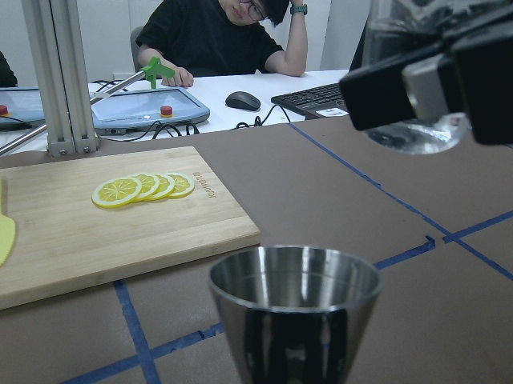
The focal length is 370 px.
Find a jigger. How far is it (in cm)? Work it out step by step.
Location: (313, 327)
Endpoints: (220, 314), (369, 314)
Span in the image = 369 − 220 = 149 px
True span ≈ 4.5 cm
Depth = focal length × true span ÷ span in the image = 370 × 4.5 ÷ 149 = 11.2 cm
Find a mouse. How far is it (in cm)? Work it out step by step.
Location: (241, 100)
Endpoints: (226, 97), (260, 103)
Span in the image = √((260 − 226)² + (103 − 97)²) = 35 px
True span ≈ 10.0 cm
Depth = focal length × true span ÷ span in the image = 370 × 10.0 ÷ 35 = 105.7 cm
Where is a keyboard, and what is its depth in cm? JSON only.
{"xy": [325, 96], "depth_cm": 122.9}
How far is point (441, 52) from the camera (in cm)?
11.2
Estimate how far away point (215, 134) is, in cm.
68.2
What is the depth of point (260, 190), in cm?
53.3
